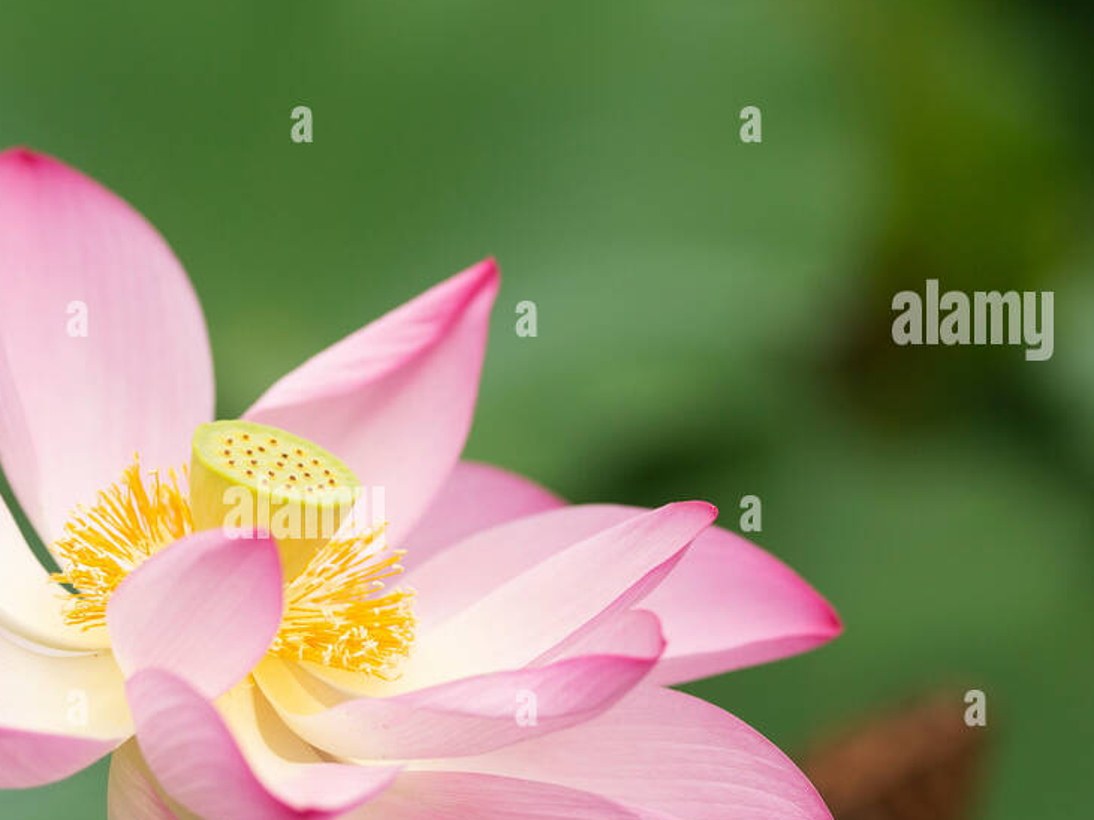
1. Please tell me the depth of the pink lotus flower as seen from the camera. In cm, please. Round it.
Around 44 cm
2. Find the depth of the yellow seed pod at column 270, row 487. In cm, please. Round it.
Around 48 cm
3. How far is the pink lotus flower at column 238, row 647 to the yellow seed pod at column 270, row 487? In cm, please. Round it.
Around 5 cm
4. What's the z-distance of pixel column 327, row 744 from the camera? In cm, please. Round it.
Around 47 cm
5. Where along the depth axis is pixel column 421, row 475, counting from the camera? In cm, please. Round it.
Around 53 cm
